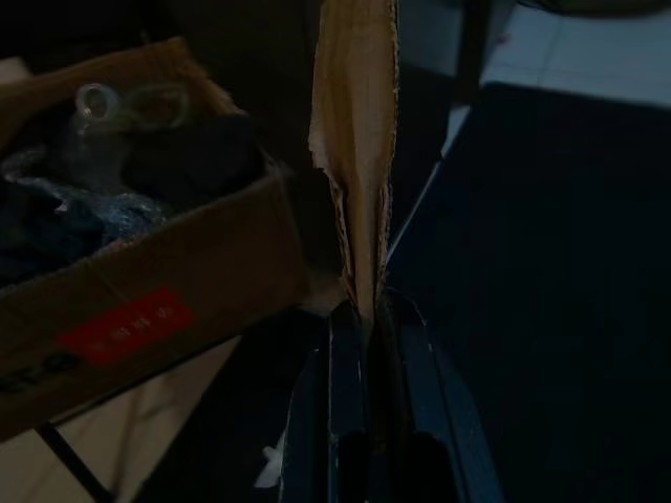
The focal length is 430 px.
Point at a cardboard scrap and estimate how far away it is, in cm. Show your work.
Location: (352, 128)
Edge pixels: (314, 160), (390, 165)
Apparent size = √((390 - 314)² + (165 - 160)²) = 76 px
True size ≈ 1.8 cm
Depth = focal length × true size / apparent size = 430 × 1.8 / 76 = 10.2 cm
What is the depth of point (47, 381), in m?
0.328
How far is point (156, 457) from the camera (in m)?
0.750
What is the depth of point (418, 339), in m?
0.085
